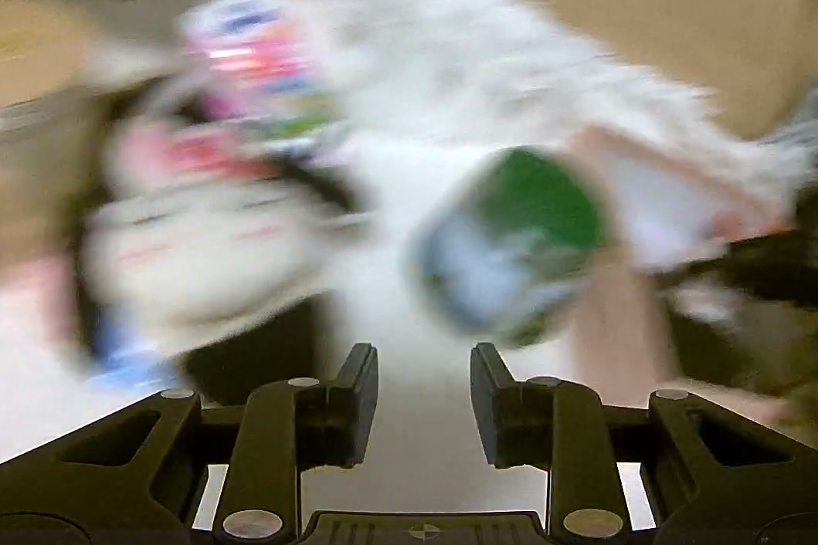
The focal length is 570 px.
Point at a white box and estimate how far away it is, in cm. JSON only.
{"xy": [668, 202], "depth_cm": 39.8}
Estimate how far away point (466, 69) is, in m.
0.36
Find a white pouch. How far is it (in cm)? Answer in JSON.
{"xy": [197, 248], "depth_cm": 18.8}
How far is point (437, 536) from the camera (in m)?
0.06
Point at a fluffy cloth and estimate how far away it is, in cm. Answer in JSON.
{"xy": [421, 17], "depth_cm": 33.4}
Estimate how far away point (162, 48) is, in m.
0.31
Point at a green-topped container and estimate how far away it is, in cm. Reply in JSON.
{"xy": [514, 233], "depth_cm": 24.2}
